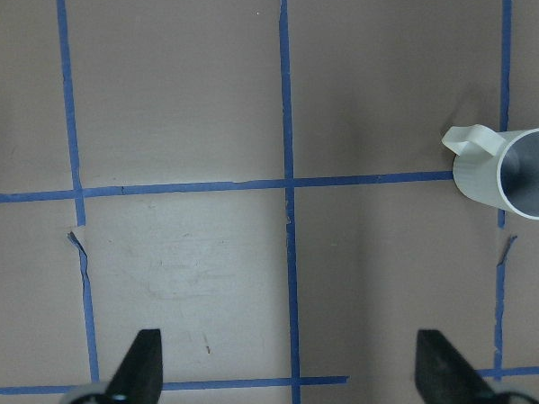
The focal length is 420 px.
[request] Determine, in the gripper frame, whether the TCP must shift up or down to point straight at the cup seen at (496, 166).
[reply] up
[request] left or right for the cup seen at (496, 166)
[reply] right
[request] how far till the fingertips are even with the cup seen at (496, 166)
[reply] about 22 centimeters
